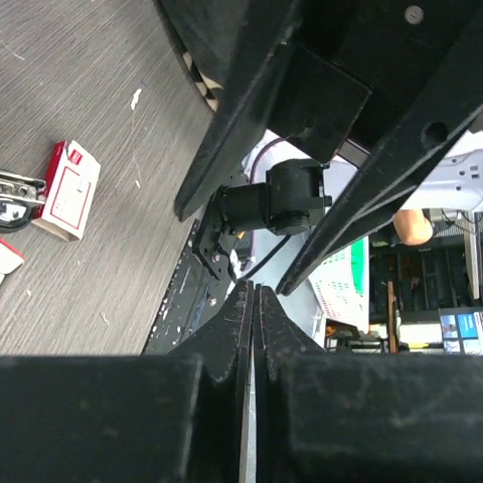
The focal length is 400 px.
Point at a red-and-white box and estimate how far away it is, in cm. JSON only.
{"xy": [73, 170], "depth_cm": 30.1}
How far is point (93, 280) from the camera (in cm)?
32.7
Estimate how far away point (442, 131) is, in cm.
13.7
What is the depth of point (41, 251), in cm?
28.5
